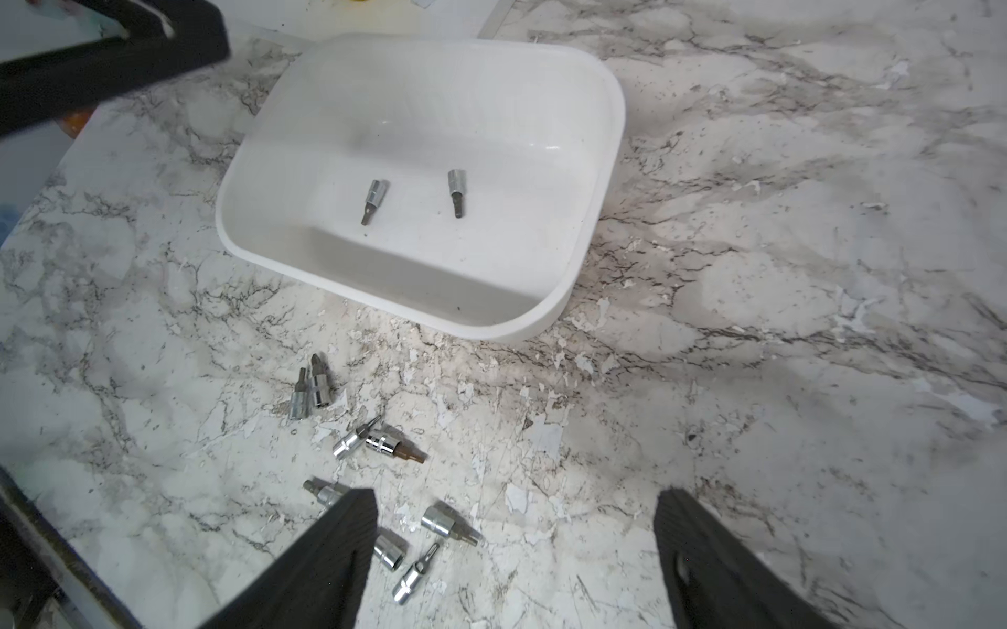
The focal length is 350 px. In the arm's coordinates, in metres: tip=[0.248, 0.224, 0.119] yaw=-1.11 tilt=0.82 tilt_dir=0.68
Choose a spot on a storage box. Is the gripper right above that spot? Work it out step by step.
Storage box: at (408, 289)
Where the gripper would land: (551, 476)
Error right in the image ~ -0.098 m
Error up in the image ~ 0.111 m
Image right, in the arm's axes = (cos(yaw), sin(yaw)) = (cos(-1.11), sin(-1.11)) = (0.445, -0.896)
Image up, in the arm's axes = (-sin(yaw), cos(yaw)) = (0.896, 0.445)
Move = error right * image right + error up * image up = -0.098 * (0.445, -0.896) + 0.111 * (0.896, 0.445) = (0.056, 0.137) m
New position = tip + move = (0.248, 0.224) + (0.056, 0.137) = (0.304, 0.361) m
Length of the move = sqrt(0.056**2 + 0.137**2) = 0.148 m
Lined up (within 0.02 m)? 0.148 >= 0.02, so no
